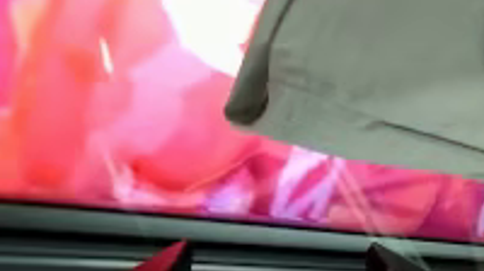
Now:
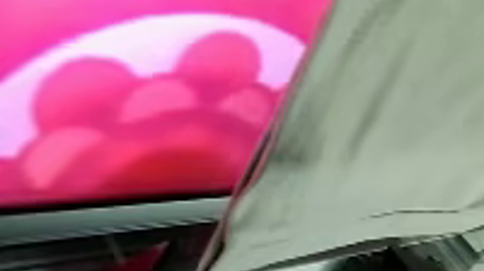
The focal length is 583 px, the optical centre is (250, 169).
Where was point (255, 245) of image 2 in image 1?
moved
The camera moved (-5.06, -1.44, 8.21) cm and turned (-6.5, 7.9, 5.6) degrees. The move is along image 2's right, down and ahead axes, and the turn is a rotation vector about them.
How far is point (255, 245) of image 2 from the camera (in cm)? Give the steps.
Match in image 1: it moved, so can't triangulate
Estimated depth ≈ 23.2 cm
